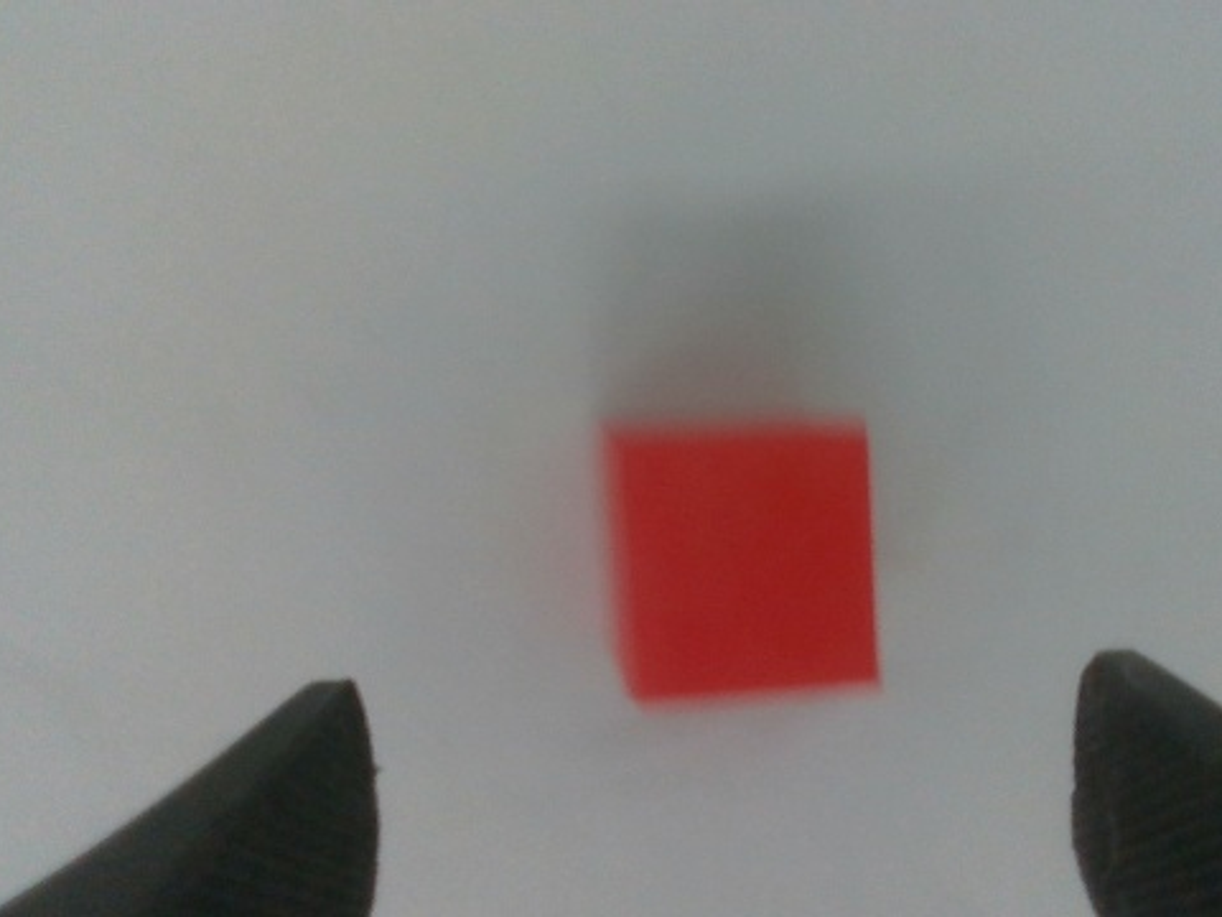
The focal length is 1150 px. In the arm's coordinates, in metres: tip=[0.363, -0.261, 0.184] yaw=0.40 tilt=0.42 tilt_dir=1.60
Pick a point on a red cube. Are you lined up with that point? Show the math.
Red cube: at (739, 497)
Spot straight below the gripper: (653, 626)
Offset right in the picture ~ 0.017 m
Offset up in the picture ~ 0.023 m
Picture right, in the arm's axes = (cos(yaw), sin(yaw)) = (cos(0.40), sin(0.40)) = (0.921, 0.389)
Picture up, in the arm's axes = (-sin(yaw), cos(yaw)) = (-0.389, 0.921)
Move = offset right * picture right + offset up * picture up = 0.017 * (0.921, 0.389) + 0.023 * (-0.389, 0.921) = (0.007, 0.028) m
Target = tip + move = (0.363, -0.261) + (0.007, 0.028) = (0.370, -0.233) m
Length of the move = sqrt(0.007**2 + 0.028**2) = 0.029 m
Lined up (within 0.02 m)? 0.029 >= 0.02, so no
